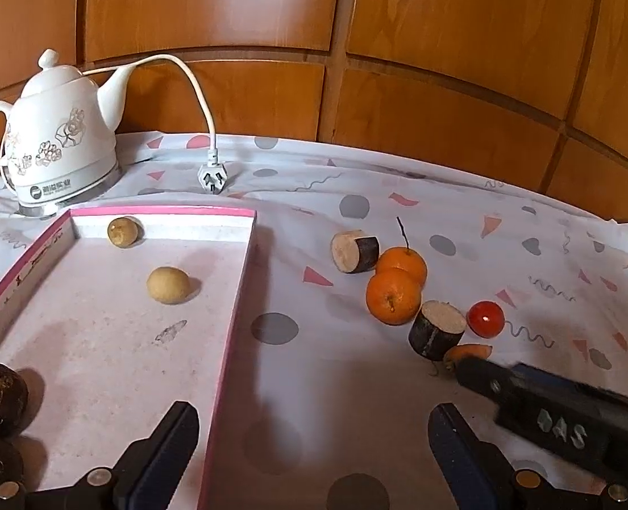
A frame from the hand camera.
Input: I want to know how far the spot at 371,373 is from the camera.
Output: 0.199 meters
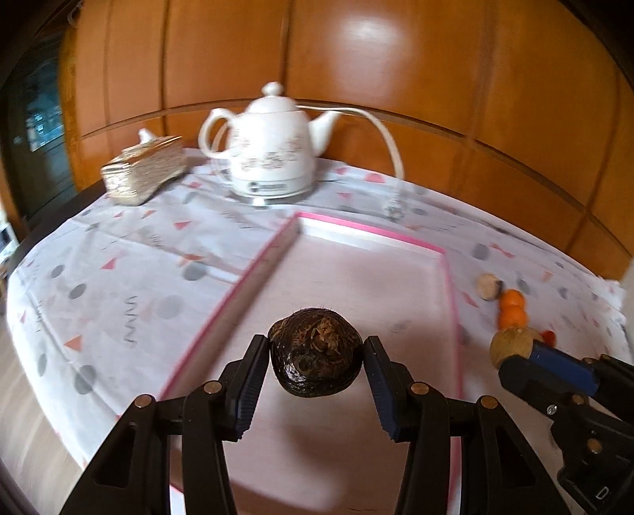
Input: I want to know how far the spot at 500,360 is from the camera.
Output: 0.096 meters
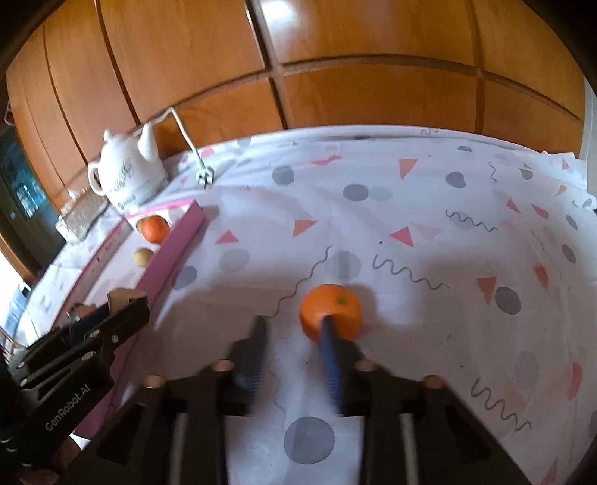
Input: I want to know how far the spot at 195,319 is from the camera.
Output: 0.179 meters
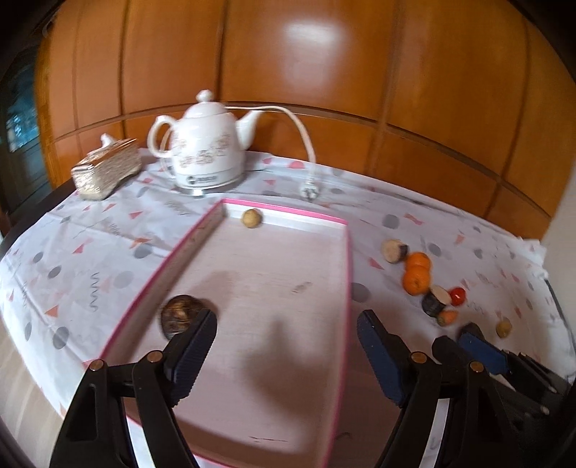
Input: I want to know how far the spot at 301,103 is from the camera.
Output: 0.404 meters
